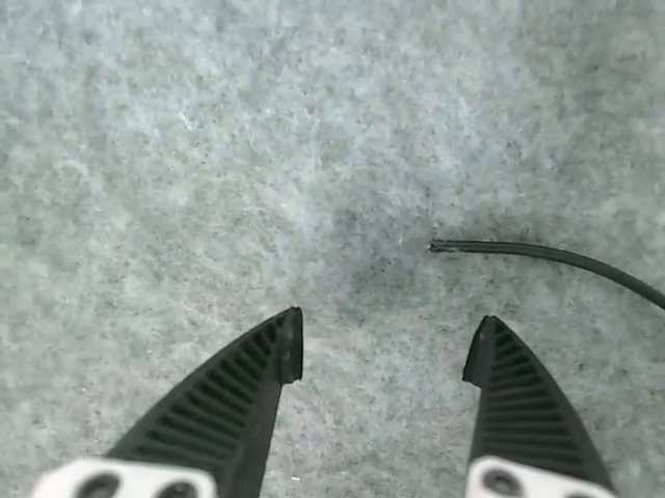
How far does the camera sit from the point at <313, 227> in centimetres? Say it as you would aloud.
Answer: Fifteen centimetres.
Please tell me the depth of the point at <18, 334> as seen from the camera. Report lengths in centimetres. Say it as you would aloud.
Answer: Fifteen centimetres.
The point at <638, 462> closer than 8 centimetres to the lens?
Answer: No.
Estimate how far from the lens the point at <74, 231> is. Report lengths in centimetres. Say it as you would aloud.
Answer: Fifteen centimetres.
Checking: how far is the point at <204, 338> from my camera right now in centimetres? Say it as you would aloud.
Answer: Fifteen centimetres.
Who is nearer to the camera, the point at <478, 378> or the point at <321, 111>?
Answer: The point at <478, 378>.
